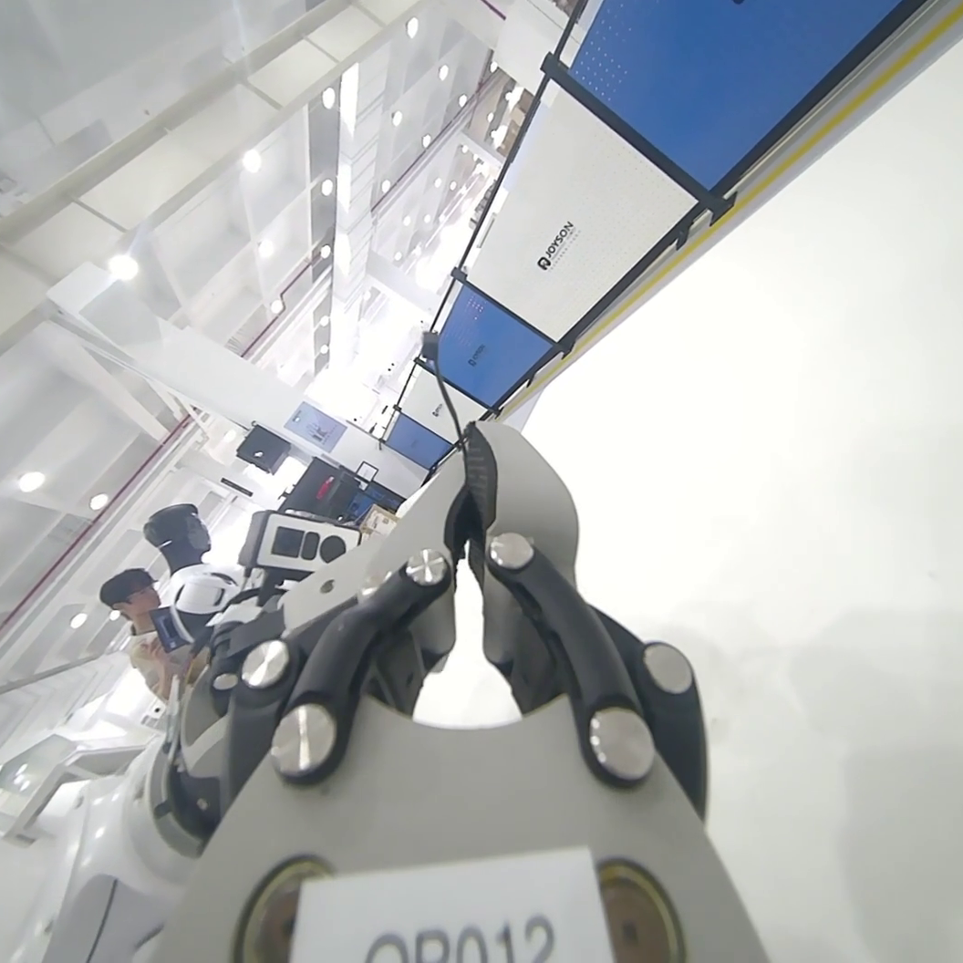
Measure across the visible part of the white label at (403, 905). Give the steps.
True size ~ 3.4 cm
Edges: (297, 905), (601, 905)
Size in the image = 601 - 297 = 304 px
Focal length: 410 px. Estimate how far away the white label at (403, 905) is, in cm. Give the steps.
Distance from the camera = focal length * true size / size in the image = 410 * 3.4 / 304 = 4.6 cm
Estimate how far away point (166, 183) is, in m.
3.253
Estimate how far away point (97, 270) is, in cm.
297.5
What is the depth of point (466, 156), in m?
5.581
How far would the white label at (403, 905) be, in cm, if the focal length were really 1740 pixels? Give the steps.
Distance from the camera = focal length * true size / size in the image = 1740 * 3.4 / 304 = 19.5 cm
